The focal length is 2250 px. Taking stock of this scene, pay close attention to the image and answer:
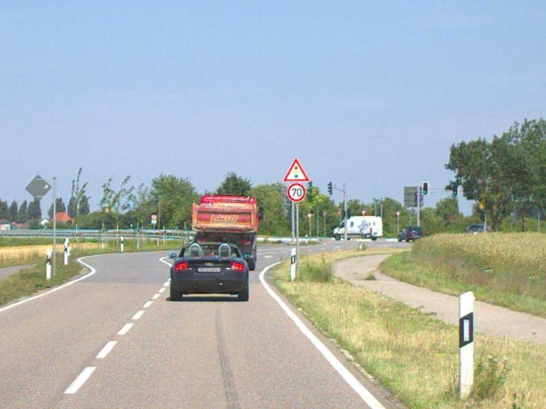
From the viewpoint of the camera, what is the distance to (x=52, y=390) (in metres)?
21.7

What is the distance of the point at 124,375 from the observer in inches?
941

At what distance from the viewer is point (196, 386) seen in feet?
73.7

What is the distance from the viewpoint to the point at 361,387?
22.4 metres

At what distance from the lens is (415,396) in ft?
68.7

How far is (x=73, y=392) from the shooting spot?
70.5 ft

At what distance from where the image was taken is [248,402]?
20.1 metres

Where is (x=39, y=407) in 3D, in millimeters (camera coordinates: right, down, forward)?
(-2052, 1772, 19744)

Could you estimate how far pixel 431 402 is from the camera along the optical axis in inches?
780

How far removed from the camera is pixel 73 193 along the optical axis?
70248 millimetres
